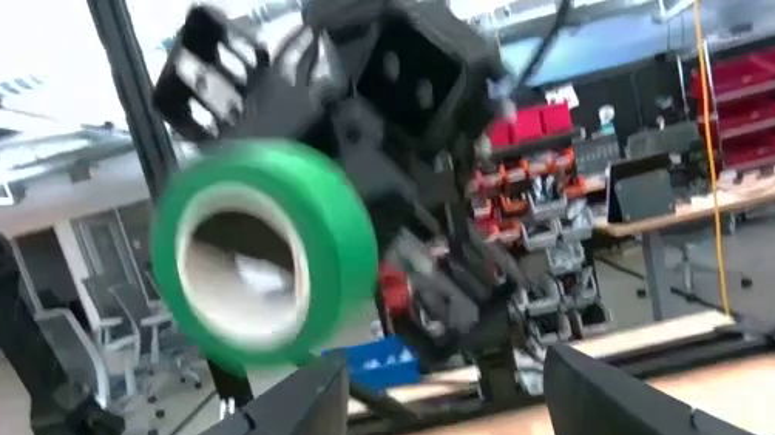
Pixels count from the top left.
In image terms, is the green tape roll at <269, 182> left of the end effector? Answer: yes
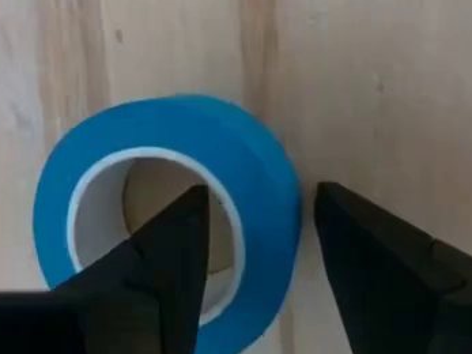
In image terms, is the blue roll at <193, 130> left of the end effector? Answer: yes
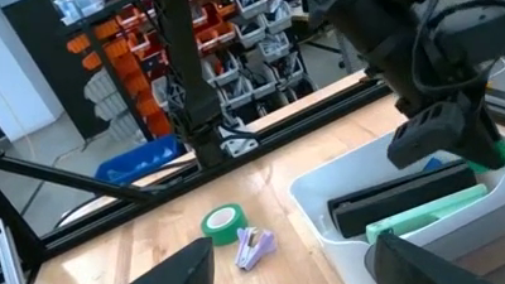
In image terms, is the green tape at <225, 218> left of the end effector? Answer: yes
